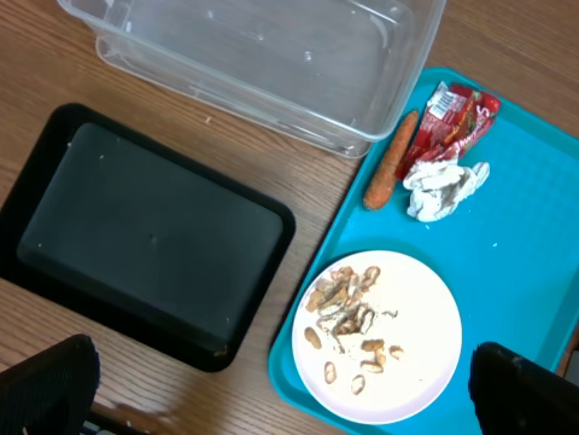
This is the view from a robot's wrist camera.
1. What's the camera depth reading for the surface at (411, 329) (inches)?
about 17 inches
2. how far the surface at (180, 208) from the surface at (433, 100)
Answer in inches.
about 12 inches
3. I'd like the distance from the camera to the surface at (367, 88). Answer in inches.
about 18 inches
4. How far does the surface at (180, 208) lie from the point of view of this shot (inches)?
about 17 inches
